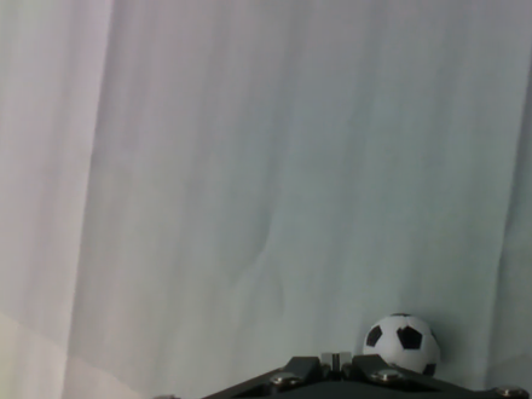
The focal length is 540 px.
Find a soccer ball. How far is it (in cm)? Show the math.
Position in the image: (399, 337)
Edge pixels: (368, 331), (439, 350)
Size in pixels = √((439 − 368)² + (350 − 331)²) = 73 px
Physical size ≈ 3.3 cm
Depth = focal length × physical size ÷ size in pixels = 540 × 3.3 ÷ 73 = 24.4 cm
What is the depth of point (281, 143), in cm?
27.6
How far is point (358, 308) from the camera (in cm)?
27.1
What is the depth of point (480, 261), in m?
0.265
